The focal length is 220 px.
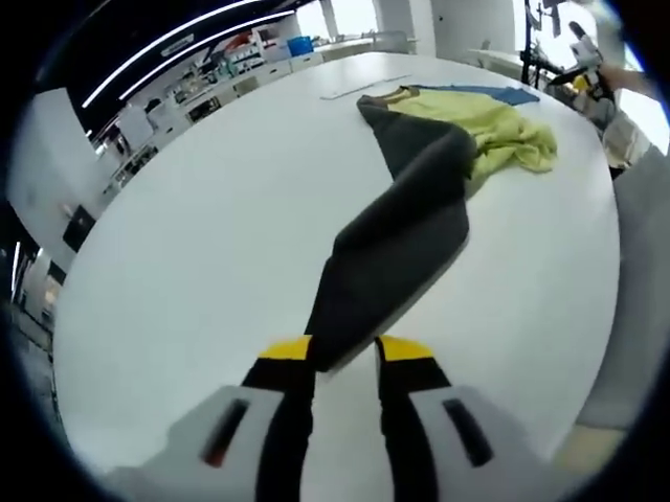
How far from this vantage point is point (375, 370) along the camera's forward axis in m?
0.124

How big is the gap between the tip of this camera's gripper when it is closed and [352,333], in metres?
0.013

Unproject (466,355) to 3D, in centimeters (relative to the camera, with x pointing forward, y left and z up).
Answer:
(11.6, -8.0, -7.1)

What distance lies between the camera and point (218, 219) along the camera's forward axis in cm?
24.4

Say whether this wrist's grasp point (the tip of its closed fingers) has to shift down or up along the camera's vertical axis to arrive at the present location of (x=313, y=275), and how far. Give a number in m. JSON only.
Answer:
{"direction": "up", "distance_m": 0.027}

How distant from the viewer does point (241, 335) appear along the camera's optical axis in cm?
15.4

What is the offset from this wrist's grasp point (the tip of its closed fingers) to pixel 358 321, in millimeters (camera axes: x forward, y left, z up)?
(13, -12, 2)

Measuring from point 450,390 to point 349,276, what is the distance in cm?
10.5

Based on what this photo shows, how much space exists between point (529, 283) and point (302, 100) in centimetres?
54.9

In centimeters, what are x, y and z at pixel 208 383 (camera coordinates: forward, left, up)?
(13.1, 11.2, -11.4)

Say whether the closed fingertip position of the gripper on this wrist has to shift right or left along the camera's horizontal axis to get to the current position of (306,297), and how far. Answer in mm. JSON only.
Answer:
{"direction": "left", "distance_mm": 26}

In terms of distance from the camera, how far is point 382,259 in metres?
0.156

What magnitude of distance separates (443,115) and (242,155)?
0.337 m

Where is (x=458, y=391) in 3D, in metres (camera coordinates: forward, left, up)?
(0.060, -0.041, -0.053)

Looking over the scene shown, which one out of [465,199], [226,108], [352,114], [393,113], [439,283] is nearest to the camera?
[439,283]

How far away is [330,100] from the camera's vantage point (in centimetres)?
39.8

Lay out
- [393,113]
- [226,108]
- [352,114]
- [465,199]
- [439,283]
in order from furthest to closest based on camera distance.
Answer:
[226,108] > [352,114] > [393,113] > [465,199] > [439,283]

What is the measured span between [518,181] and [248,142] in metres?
0.430

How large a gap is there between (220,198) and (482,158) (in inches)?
13.19

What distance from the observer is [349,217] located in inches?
7.86

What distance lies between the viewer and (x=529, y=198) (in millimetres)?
171

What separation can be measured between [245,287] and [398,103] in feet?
1.220

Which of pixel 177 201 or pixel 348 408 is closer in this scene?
pixel 348 408

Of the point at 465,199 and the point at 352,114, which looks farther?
the point at 352,114

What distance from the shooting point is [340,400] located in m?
0.116

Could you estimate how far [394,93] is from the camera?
36.2 cm

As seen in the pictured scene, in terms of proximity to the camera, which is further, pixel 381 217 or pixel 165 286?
pixel 165 286
